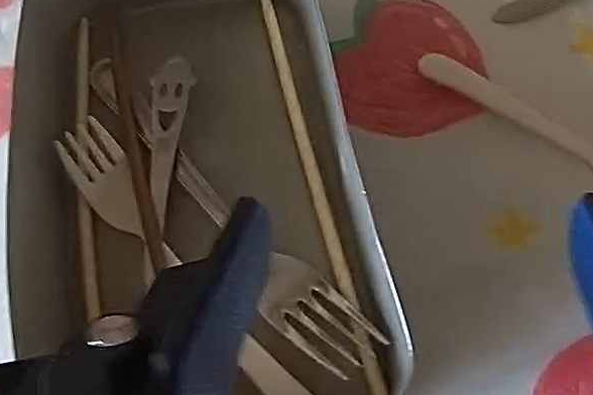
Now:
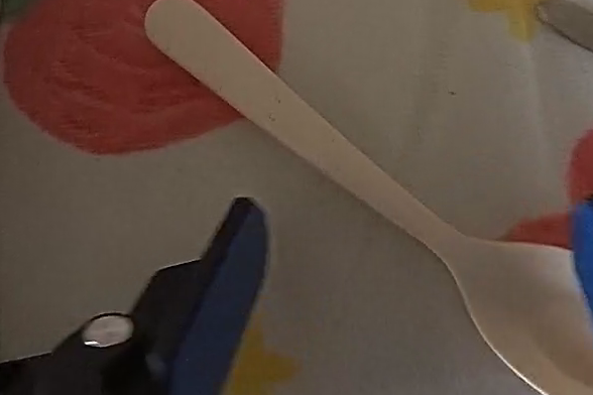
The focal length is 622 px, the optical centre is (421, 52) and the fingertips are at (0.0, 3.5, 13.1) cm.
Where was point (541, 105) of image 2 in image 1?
out of view
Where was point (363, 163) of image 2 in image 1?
[550, 124]
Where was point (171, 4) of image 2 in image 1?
[432, 58]
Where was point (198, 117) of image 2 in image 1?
[458, 112]
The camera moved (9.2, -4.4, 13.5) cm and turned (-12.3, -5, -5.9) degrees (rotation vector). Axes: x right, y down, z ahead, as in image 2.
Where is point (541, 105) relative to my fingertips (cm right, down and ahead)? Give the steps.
Match in image 1: out of view, so can't triangulate
Depth by eye: about 14.8 cm
Right of the camera = (x - centre x) * depth / focal length = (541 - 421) * 14.8 / 622 = 2.9 cm
Down from the camera = (y - centre y) * depth / focal length = (105 - 52) * 14.8 / 622 = 1.3 cm
From the fingertips = (right, down, depth) - fingertips = (2.9, 1.3, 14.8) - (0.0, 3.5, 13.1) = (2.9, -2.2, 1.7) cm
Between the fingers? no
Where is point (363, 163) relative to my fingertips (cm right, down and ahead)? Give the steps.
Match in image 1: (550, 124)
Lens distortion: small
With the camera's turn undone = (550, 124) rotated by (12.3, 5, 5.9) degrees = (606, 6)
Shift in x = 606 - 363 = 243 px
Pixels from centre = 606 - 421 = 185 px
Depth = (focal length * move right - pixels from centre * move ahead) / shift = (622 * 9.2 - 185 * 13.5) / 243 = (5722.4 - 2497.5) / 243 = 3224.9 / 243 = 13.3 cm
Right of the camera = (x - centre x) * depth / focal length = (363 - 421) * 13.3 / 622 = -1.2 cm
Down from the camera = (y - centre y) * depth / focal length = (163 - 52) * 13.3 / 622 = 2.4 cm
From the fingertips = (right, down, depth) - fingertips = (-1.2, 2.4, 13.3) - (0.0, 3.5, 13.1) = (-1.2, -1.1, 0.2) cm
Between the fingers? maybe
